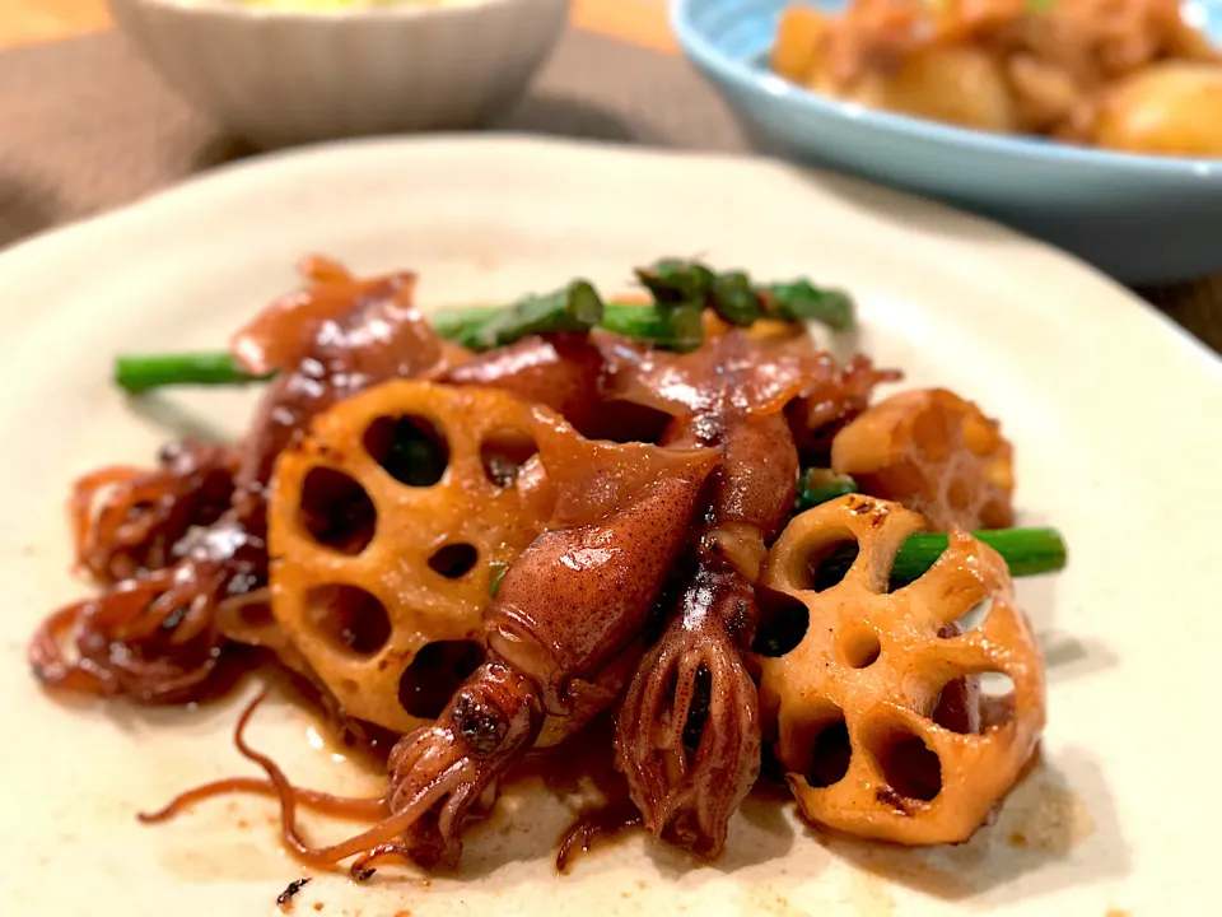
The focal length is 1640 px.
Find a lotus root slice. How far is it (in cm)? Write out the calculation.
Location: (896, 680)
Edges: (856, 494), (932, 843)
Span in the image = √((932 − 856)² + (843 − 494)²) = 357 px
Physical span ≈ 5.1 cm
Depth = focal length × physical span ÷ span in the image = 1640 × 5.1 ÷ 357 = 23.4 cm
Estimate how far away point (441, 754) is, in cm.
23.0
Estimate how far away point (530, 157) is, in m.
0.380
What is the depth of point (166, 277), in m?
0.336
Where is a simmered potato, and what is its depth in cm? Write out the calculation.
Location: (946, 89)
Edges: (862, 82), (1012, 96)
Span in the image = √((1012 − 862)² + (96 − 82)²) = 151 px
Physical span ≈ 3.6 cm
Depth = focal length × physical span ÷ span in the image = 1640 × 3.6 ÷ 151 = 39.1 cm
